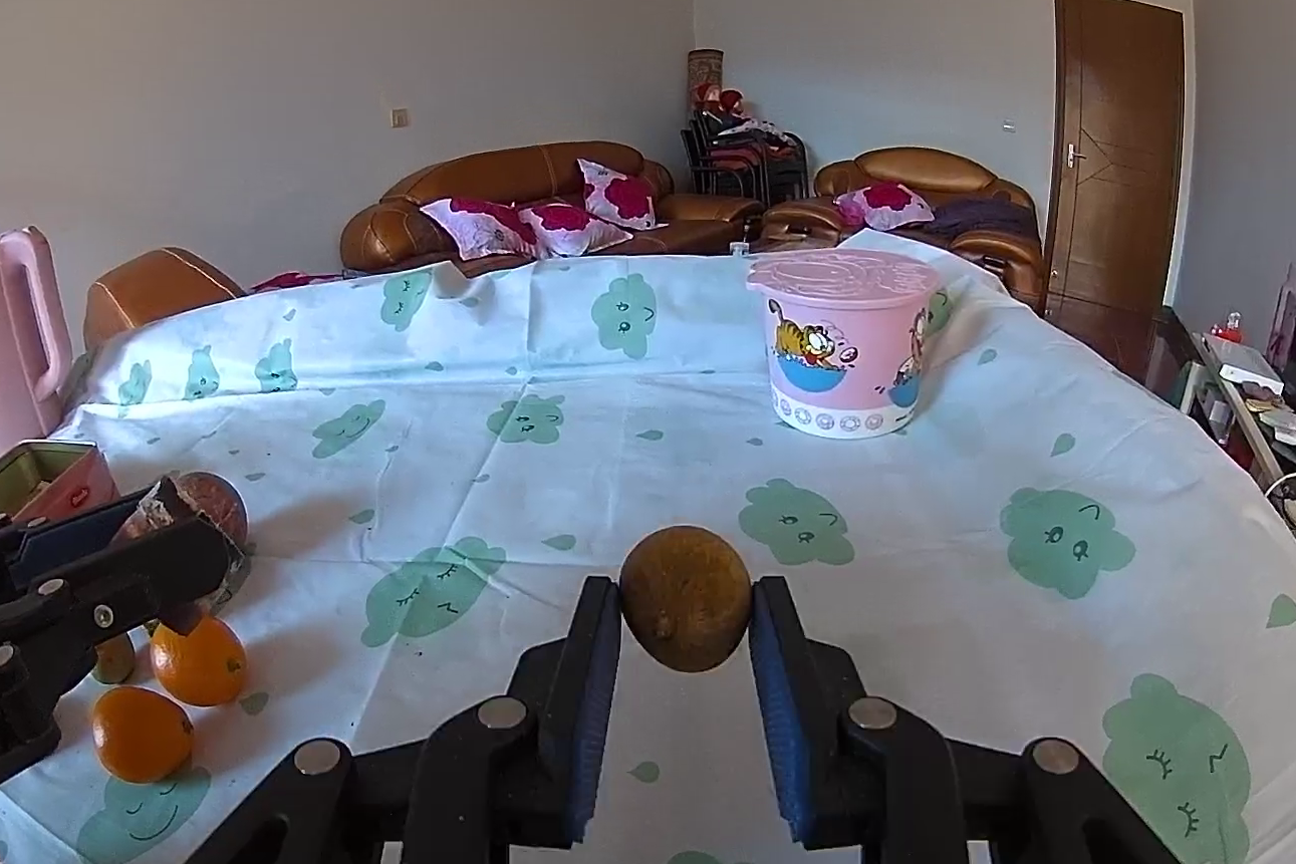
the round brown fruit @ (685, 584)/the large orange @ (200, 665) closer to camera - the round brown fruit
the round brown fruit @ (685, 584) physical width - 2.4 centimeters
